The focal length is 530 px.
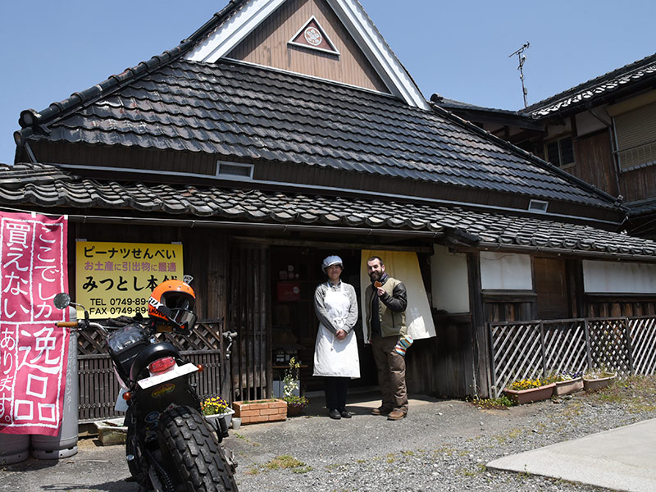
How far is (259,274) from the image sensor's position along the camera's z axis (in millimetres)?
7680

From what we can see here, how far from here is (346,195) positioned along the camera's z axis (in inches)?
373

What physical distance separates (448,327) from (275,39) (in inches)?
286

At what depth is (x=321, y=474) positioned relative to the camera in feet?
15.6

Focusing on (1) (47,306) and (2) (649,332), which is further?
(2) (649,332)

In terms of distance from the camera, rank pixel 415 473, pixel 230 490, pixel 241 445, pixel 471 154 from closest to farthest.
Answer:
pixel 230 490, pixel 415 473, pixel 241 445, pixel 471 154

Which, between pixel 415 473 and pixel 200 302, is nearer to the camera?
pixel 415 473

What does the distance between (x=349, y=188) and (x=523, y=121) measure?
9.11 m

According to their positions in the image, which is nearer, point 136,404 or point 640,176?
point 136,404

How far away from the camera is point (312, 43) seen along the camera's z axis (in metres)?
12.1

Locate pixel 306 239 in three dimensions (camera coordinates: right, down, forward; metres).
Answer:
(-0.34, -0.11, 8.31)

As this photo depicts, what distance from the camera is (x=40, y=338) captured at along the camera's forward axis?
521 centimetres

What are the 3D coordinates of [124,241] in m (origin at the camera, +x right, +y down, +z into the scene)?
(-2.55, -0.06, 6.67)

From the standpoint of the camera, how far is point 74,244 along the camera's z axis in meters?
6.39

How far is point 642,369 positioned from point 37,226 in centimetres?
1020

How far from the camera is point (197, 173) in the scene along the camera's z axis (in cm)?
824

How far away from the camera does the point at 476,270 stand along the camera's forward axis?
8266 millimetres

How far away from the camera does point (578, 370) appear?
29.6 feet

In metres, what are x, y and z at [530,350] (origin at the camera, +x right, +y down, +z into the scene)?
(3.21, 1.65, 8.45)

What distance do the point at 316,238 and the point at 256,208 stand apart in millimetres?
1646

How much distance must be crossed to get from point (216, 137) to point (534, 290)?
5.87 metres

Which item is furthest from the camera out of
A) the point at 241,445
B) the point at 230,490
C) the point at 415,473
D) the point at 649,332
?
the point at 649,332

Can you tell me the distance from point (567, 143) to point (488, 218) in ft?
26.7
